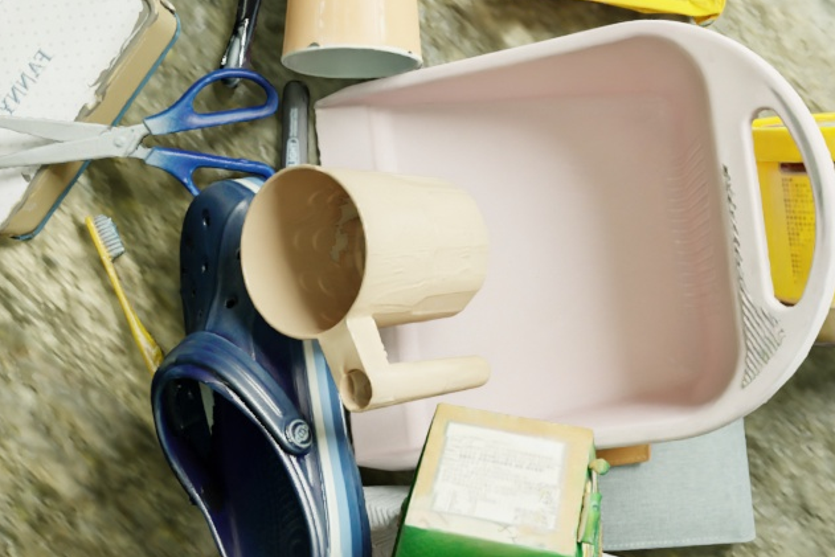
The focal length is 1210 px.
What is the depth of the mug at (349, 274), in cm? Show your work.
Opposite edges: (242, 272), (487, 272)
Physical span ≈ 12.3 cm
Span in the image = 487 - 242 = 245 px
Distance from the camera = focal length × physical span / span in the image = 1210 × 12.3 / 245 = 60.7 cm
